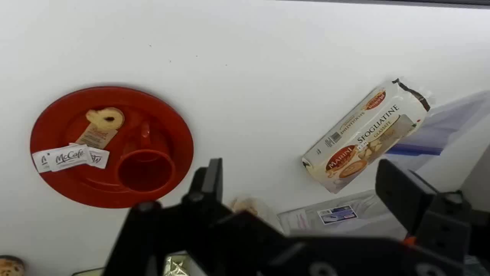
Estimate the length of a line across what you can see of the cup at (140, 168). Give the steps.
Physical size ≈ 9.7 cm
Endpoints: (124, 186), (166, 142)
Size in pixels = √((166 - 124)² + (186 - 142)²) = 61 px
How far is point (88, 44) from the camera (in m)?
0.397
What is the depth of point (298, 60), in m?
0.492
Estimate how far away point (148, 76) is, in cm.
44.2
